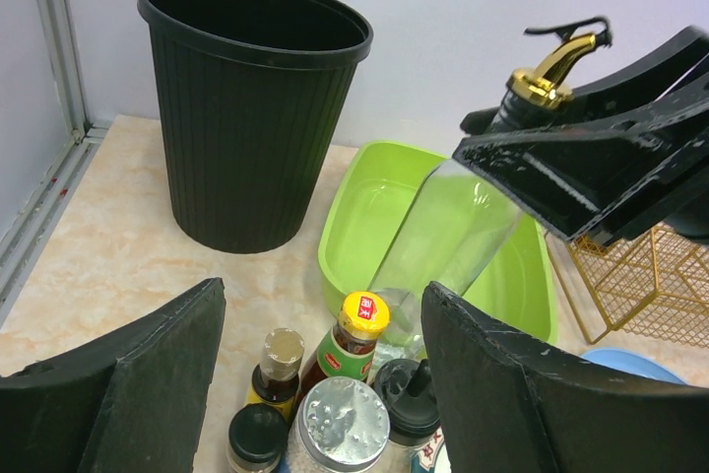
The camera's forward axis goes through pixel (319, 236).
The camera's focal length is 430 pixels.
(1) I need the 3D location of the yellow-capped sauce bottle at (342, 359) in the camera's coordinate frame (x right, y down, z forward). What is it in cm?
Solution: (1.6, 8.5, 29.4)
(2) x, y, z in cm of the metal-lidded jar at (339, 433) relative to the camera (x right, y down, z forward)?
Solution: (1.2, 12.0, 25.8)
